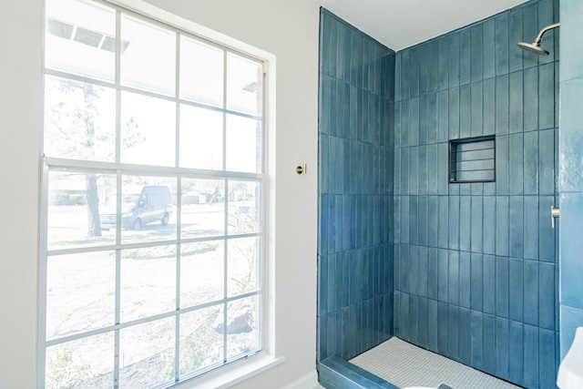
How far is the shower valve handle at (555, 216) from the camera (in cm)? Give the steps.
Endpoints: (554, 206), (554, 228)
Real span ≈ 10.5 cm
Span in pixels = 228 - 206 = 22 px
Focal length ≈ 300 px
Depth = focal length * real span / span in pixels = 300 * 10.5 / 22 = 143.2 cm
